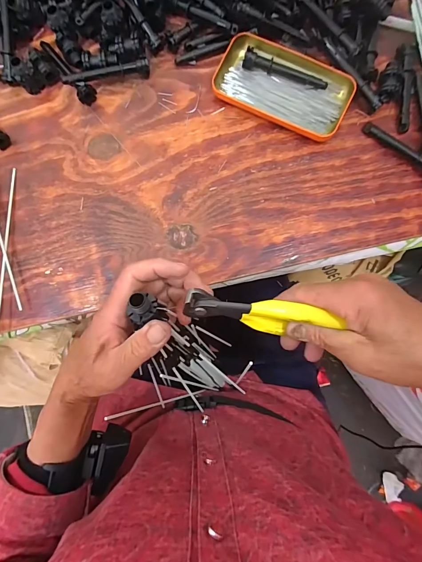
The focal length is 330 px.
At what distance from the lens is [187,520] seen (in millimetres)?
231

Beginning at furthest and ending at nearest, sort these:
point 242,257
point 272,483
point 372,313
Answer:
point 242,257
point 272,483
point 372,313

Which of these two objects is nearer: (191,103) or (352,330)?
(352,330)

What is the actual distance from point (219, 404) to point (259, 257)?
0.207 metres

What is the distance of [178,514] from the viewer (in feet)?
0.772

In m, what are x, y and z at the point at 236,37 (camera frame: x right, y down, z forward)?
(0.027, -0.265, 0.358)

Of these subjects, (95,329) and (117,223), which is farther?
(117,223)

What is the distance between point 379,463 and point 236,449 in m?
0.909

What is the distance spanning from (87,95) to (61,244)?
171 mm

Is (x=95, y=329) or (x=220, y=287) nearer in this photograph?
(x=95, y=329)

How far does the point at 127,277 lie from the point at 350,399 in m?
0.965

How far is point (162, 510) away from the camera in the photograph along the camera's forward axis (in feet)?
0.778

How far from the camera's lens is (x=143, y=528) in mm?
219

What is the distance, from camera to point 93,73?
0.364m

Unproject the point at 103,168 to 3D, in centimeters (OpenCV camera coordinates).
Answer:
(-12.1, -12.7, 37.2)

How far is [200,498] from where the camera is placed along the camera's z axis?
0.251 m

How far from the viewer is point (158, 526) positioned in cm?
22.3

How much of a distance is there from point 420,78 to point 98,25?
1.188ft

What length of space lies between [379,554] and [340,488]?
8.6 centimetres

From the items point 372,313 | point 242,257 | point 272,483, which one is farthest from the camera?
point 242,257

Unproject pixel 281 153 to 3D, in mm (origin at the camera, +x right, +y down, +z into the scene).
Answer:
(79, -142, 367)

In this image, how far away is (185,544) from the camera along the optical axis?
213 millimetres

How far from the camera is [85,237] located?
365mm
